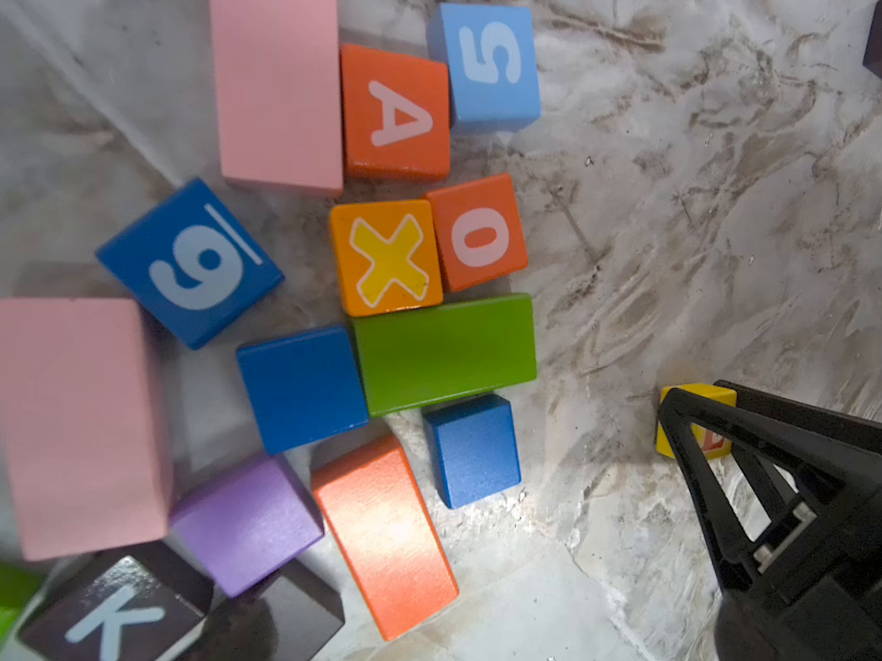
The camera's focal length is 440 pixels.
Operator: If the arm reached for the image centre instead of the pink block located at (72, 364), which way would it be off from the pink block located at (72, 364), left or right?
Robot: Right
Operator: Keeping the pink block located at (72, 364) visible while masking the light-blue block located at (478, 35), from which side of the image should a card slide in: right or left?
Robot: Right
